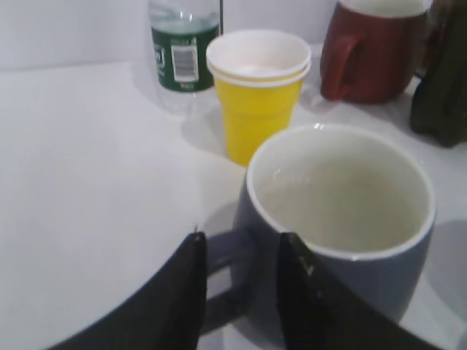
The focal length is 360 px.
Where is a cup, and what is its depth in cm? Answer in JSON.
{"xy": [372, 51], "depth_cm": 31.1}
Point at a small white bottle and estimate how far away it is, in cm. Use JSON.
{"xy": [184, 25], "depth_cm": 28.1}
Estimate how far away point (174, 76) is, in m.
0.306
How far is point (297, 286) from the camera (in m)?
0.089
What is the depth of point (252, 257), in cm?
14.7
